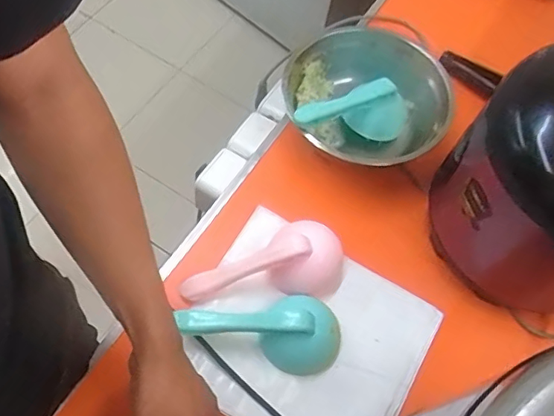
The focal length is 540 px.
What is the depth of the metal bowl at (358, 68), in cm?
78.4
